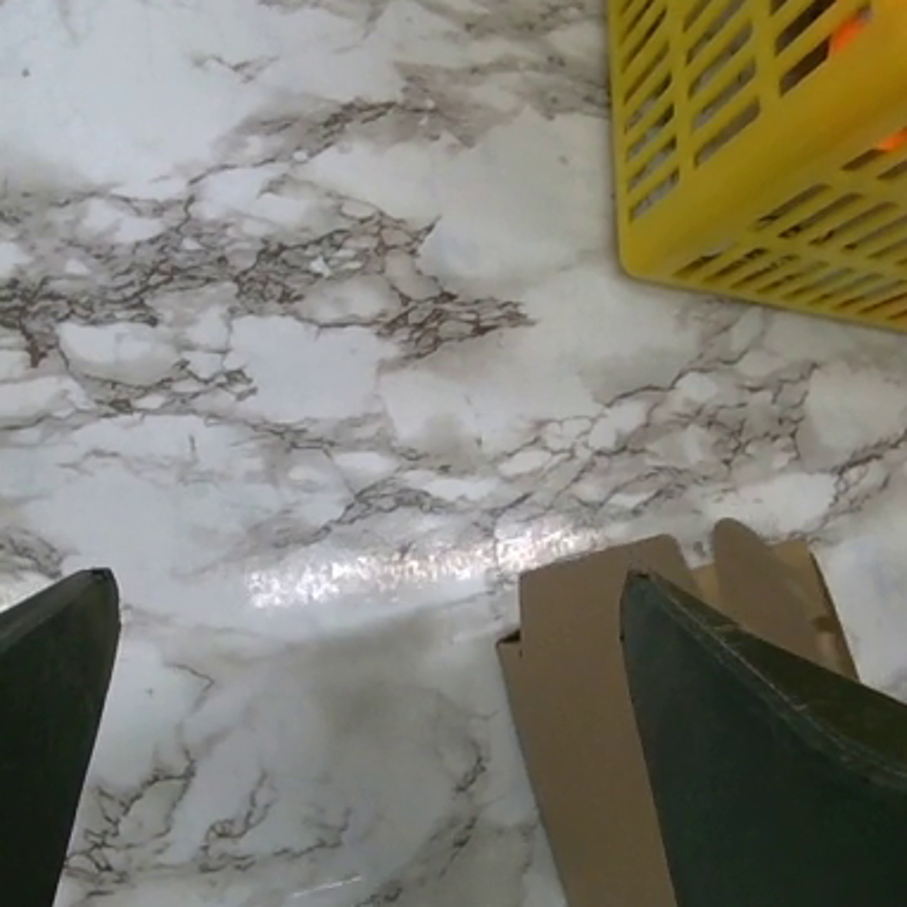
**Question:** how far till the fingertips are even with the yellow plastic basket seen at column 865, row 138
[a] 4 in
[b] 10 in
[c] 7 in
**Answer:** [c] 7 in

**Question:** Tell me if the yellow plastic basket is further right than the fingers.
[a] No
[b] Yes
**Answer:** [b] Yes

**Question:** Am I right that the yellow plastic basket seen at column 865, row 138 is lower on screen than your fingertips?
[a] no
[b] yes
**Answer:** [a] no

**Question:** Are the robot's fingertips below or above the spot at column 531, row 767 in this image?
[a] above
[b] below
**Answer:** [a] above

